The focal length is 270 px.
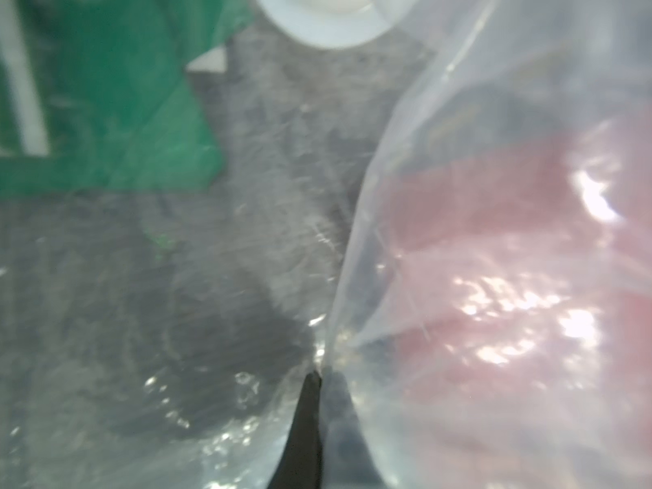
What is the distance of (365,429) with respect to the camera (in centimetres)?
11.0

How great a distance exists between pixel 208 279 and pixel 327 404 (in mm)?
54

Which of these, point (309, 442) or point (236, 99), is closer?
point (309, 442)

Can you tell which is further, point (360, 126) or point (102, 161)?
point (360, 126)

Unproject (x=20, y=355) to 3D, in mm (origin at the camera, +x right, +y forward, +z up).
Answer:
(-92, 78, -32)

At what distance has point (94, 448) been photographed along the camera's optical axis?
8.8cm

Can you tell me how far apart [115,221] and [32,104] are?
3.4 centimetres

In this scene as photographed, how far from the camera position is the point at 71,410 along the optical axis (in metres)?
0.085

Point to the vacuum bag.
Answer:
(492,212)

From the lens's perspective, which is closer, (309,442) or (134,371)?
(309,442)

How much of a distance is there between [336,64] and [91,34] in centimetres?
7.4

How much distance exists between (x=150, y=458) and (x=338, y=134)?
0.416 ft

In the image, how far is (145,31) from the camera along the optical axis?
0.250 ft

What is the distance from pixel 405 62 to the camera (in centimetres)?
10.4

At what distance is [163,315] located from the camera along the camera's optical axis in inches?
3.55

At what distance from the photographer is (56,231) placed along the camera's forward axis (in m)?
0.077

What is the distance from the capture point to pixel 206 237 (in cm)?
9.1

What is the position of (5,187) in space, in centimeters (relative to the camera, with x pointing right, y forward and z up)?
(-8.9, 7.1, 1.5)
